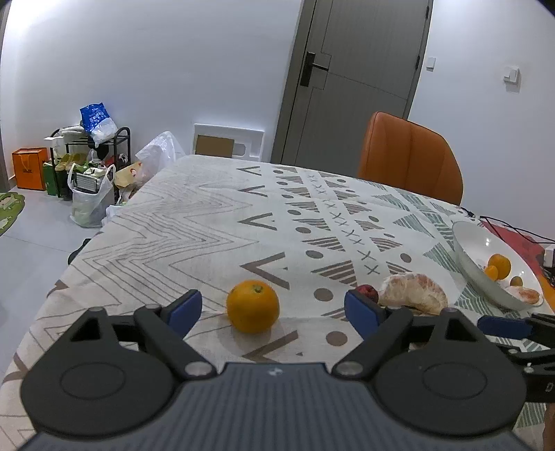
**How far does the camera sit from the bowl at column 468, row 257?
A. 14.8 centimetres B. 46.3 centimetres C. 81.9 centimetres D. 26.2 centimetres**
D

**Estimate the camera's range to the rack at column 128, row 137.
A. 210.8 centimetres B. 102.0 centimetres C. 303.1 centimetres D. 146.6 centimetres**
D

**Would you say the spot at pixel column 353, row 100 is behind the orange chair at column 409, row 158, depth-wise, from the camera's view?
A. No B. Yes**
B

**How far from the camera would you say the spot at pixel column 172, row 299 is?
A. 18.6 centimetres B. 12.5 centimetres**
A

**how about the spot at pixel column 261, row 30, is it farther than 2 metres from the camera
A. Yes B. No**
B

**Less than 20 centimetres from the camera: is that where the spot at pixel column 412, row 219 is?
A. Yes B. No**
B

